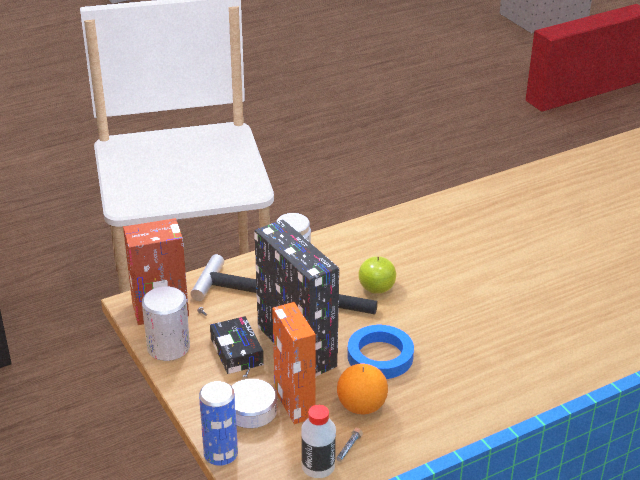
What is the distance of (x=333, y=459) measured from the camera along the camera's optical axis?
1.701 m

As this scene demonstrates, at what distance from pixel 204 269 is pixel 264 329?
197mm

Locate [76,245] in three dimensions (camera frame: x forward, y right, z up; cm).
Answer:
(350.2, -76.0, -1.7)

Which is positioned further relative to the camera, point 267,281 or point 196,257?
point 196,257

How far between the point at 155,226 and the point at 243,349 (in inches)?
10.38

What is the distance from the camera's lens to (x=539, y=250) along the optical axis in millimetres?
2178

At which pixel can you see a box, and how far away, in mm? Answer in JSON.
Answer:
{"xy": [236, 344], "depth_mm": 1901}

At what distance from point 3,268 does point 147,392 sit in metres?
0.735

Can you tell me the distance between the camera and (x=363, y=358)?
74.35 inches

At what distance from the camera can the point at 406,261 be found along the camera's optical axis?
214.8cm

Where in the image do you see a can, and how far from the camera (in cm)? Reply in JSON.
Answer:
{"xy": [166, 323], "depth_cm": 186.2}

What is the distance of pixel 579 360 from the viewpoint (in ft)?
6.310

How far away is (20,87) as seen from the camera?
432.9 centimetres

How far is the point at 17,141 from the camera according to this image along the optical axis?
400.5 centimetres

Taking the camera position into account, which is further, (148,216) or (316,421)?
(148,216)

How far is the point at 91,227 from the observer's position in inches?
140.97

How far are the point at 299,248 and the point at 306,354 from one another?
0.192 m

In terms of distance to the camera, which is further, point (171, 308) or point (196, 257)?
point (196, 257)

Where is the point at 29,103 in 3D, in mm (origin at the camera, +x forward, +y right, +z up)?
(4228, -1094, 514)
